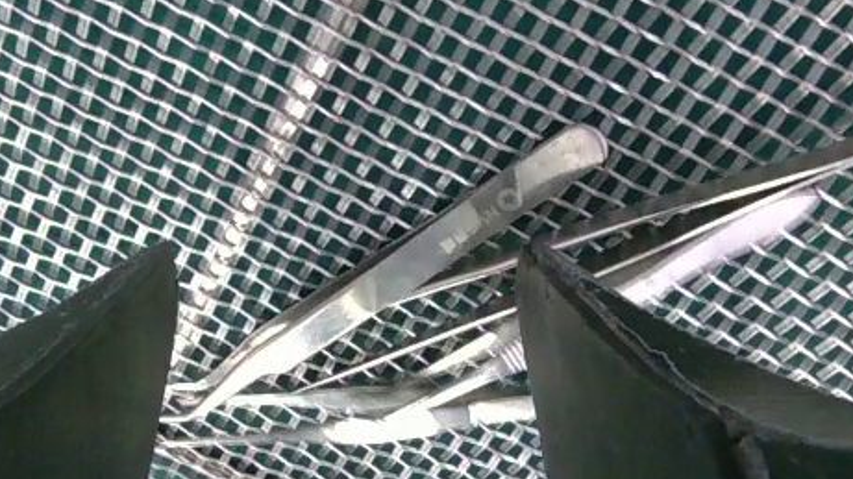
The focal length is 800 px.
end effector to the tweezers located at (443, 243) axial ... 1.1 centimetres
